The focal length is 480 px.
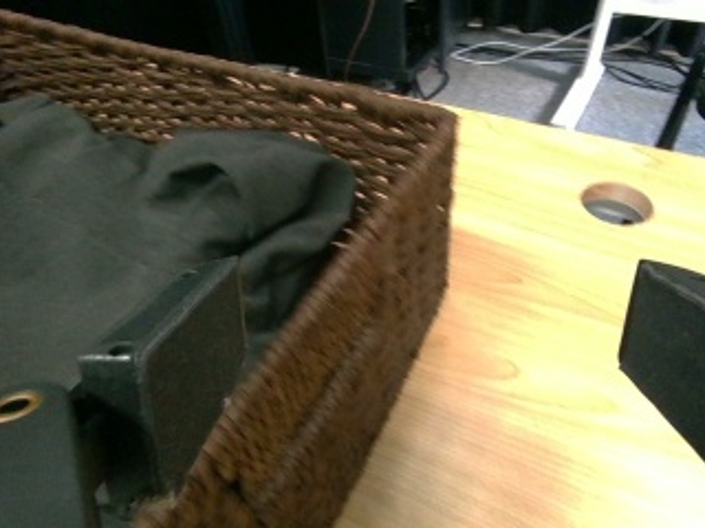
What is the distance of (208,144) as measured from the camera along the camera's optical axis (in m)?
0.263

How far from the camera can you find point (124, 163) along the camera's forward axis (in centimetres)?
31.6

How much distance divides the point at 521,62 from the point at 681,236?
179.6cm

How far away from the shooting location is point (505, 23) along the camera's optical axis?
2.039 metres

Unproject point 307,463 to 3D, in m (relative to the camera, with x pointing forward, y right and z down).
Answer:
(0.162, -0.015, 0.067)

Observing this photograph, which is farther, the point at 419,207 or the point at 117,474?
the point at 419,207

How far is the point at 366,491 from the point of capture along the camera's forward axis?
0.698ft

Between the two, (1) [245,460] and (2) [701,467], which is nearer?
(1) [245,460]

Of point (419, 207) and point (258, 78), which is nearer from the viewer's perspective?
point (419, 207)

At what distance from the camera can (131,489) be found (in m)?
0.069

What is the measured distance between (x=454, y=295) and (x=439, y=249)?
6.2 centimetres

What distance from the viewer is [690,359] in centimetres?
7.5

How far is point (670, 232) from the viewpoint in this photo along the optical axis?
30.5 centimetres

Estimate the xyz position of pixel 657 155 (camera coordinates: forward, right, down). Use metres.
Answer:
(0.364, 0.244, -0.087)

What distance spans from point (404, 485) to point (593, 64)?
5.915ft

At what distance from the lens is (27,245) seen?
273 mm

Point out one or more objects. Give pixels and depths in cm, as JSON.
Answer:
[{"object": "garment", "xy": [60, 245], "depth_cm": 27.2}, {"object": "bare table", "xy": [536, 331], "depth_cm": 26.1}]

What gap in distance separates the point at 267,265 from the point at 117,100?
0.183 m
